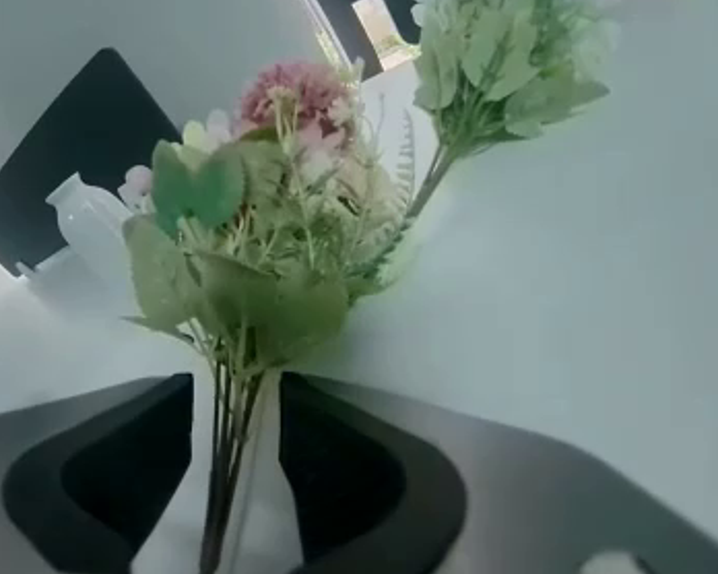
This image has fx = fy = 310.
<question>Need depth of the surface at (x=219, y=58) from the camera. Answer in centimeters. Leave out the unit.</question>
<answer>43.1</answer>
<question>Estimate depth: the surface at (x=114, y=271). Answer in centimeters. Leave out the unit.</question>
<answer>20.2</answer>
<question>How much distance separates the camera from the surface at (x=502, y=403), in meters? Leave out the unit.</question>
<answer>0.110</answer>
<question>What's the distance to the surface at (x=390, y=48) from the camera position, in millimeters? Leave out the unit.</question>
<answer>571</answer>
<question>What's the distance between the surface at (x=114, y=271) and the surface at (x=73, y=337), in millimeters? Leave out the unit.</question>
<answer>123</answer>
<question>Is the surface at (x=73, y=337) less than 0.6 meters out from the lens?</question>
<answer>yes</answer>
